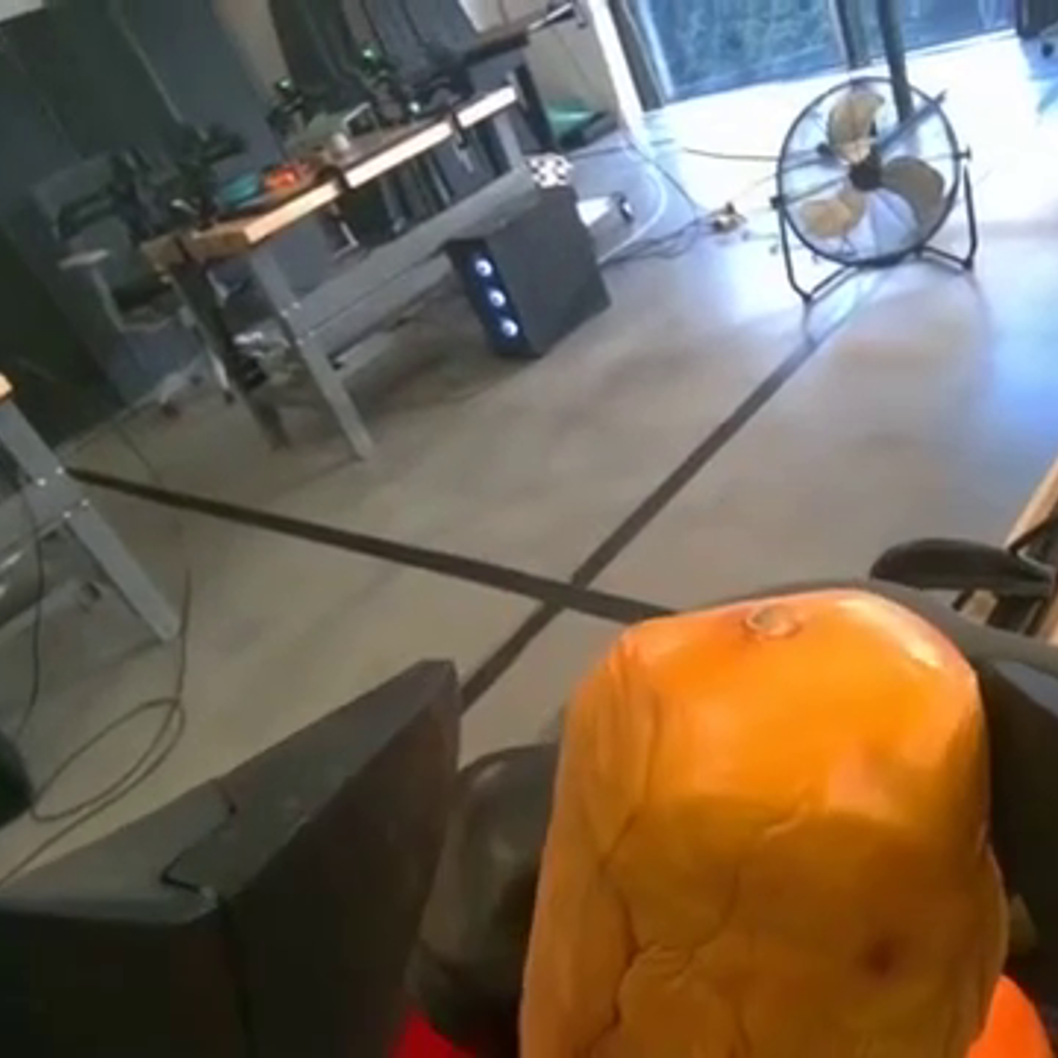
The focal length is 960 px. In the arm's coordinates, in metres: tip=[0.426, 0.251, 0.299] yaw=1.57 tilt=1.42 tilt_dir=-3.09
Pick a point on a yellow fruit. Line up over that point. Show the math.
Yellow fruit: at (774, 897)
Going straight down, the gripper lands at: (734, 704)
Gap right in the image ≈ 0.001 m
Gap up in the image ≈ -0.024 m
Image right, in the arm's axes = (cos(yaw), sin(yaw)) = (cos(1.57), sin(1.57)) = (0.001, 1.000)
Image up, in the arm's axes = (-sin(yaw), cos(yaw)) = (-1.000, 0.001)
Move = gap right × image right + gap up × image up = 0.001 × (0.001, 1.000) + (-0.024) × (-1.000, 0.001) = (0.024, 0.001) m
Goal = tip + move = (0.426, 0.251) + (0.024, 0.001) = (0.450, 0.252) m
Distance to move = √(0.024² + 0.001²) = 0.024 m
Lined up before the move (within 0.02 m)? 0.024 ≥ 0.02, so no
